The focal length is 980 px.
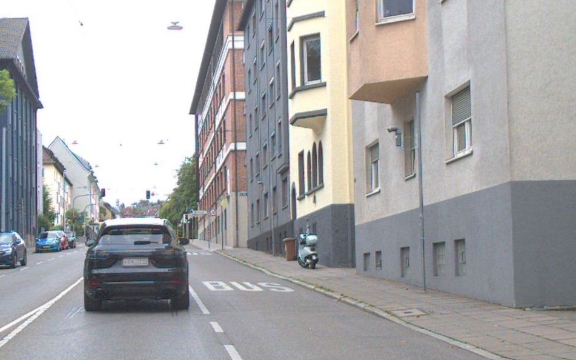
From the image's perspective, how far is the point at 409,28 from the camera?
74.4 ft

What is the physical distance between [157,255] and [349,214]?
17.8 m

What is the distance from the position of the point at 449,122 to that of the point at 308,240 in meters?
13.6

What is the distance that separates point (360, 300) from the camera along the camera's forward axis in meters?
20.5

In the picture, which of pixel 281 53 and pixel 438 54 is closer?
pixel 438 54

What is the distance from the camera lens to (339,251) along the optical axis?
3422 centimetres

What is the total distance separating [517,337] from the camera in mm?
13988

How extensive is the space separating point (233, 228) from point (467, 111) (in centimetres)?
5420

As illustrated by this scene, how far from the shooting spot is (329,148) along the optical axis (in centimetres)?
3521

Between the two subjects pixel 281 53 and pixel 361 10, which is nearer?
pixel 361 10

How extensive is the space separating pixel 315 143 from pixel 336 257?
5656mm

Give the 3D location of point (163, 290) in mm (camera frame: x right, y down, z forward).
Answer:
(-2172, 1830, 16976)

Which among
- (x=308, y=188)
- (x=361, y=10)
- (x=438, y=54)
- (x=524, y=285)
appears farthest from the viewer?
(x=308, y=188)

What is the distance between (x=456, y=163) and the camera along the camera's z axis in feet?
67.6

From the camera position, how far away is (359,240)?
29.9m

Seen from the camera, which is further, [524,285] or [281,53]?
[281,53]

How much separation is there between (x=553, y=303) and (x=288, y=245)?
24.8 meters

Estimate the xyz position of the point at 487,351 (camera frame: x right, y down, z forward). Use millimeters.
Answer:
(2578, 2131, 13009)

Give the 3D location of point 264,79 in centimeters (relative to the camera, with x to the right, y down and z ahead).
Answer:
(-127, -515, 5344)

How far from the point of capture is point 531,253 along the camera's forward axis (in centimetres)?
1746

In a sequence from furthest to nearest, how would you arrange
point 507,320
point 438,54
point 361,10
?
point 361,10 → point 438,54 → point 507,320

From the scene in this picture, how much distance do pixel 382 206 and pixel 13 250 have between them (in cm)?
1959

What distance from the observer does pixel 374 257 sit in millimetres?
27858
